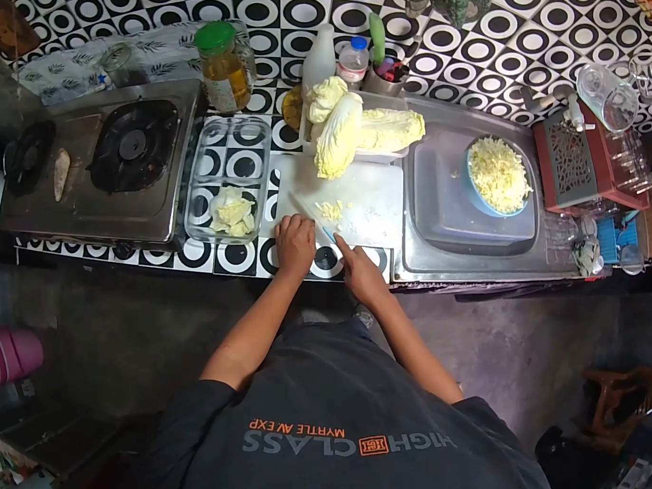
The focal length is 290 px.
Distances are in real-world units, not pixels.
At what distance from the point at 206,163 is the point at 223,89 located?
7.00 inches

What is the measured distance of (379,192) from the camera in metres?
0.654

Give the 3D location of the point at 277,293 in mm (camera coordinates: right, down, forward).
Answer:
(-87, 88, 515)

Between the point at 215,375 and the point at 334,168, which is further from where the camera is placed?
the point at 334,168

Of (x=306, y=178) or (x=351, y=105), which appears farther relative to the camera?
(x=306, y=178)

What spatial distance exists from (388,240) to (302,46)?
499mm

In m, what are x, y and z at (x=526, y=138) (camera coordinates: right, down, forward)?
(0.669, -0.348, 0.758)

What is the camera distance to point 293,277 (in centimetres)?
55.4

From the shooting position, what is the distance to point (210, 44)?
0.427 meters

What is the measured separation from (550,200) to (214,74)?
3.321 feet

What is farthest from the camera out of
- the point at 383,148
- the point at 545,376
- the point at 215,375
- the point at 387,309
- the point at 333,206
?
the point at 545,376

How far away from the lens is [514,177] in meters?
0.561

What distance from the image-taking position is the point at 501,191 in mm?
565

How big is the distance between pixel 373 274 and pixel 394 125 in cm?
30.4

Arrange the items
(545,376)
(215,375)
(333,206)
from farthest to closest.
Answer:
(545,376) > (333,206) > (215,375)

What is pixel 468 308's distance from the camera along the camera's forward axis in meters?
1.589

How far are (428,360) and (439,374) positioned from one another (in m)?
0.031

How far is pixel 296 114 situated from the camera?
0.674 m

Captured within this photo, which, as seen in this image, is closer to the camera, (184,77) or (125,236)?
(125,236)

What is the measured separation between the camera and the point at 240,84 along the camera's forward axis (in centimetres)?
59.3

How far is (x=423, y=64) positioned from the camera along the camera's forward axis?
1.911ft

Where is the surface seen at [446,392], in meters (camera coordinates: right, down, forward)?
(0.191, 0.239, 0.396)

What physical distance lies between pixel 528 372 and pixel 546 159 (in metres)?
1.639
